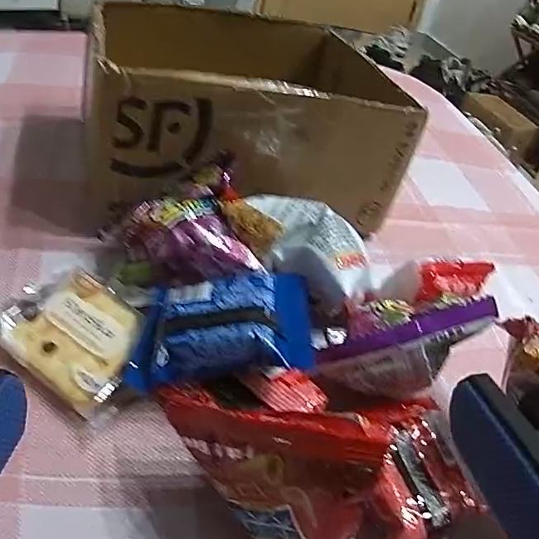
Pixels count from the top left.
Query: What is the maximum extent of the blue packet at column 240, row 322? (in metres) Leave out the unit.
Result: 0.091
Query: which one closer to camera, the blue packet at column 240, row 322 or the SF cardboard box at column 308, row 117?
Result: blue packet
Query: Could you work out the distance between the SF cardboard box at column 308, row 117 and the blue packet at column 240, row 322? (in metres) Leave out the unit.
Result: 0.157
